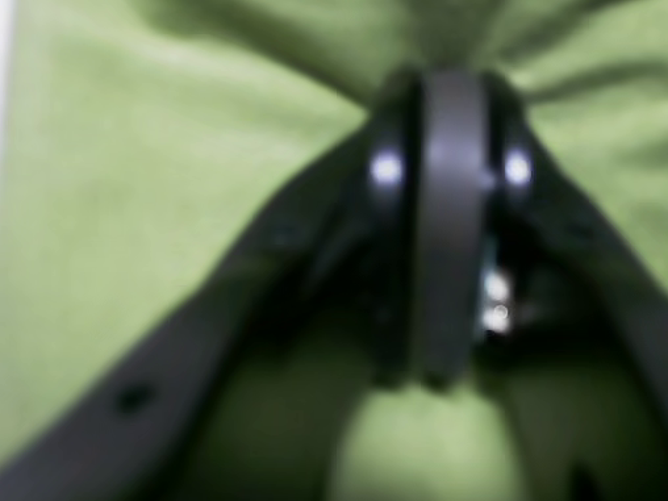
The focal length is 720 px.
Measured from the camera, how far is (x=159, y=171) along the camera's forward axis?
11.6 centimetres

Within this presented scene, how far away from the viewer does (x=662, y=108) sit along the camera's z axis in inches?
4.35

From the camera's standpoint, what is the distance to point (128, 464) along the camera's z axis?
0.202 feet

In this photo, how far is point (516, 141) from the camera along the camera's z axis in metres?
0.095

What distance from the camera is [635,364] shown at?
0.067 meters

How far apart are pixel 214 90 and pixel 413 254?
0.142 ft

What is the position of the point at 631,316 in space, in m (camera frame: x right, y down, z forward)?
(0.031, 0.007, 0.072)

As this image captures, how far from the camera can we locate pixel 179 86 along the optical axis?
0.380 feet

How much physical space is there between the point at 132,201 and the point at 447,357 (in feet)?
0.178

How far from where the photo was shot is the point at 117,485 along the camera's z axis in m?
0.060

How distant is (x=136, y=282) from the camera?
117mm

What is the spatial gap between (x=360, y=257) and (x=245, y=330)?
0.084ft

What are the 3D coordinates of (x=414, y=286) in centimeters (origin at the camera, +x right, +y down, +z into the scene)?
(1.2, 0.5, 10.0)

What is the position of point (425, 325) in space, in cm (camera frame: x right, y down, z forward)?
(1.3, 1.0, 10.2)

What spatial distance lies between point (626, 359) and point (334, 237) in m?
0.039

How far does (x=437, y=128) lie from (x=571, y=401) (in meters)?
0.038

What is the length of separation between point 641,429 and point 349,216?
0.044 metres

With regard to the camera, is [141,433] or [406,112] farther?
[406,112]

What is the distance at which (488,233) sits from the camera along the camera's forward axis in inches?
3.80

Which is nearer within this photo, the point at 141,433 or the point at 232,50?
the point at 141,433
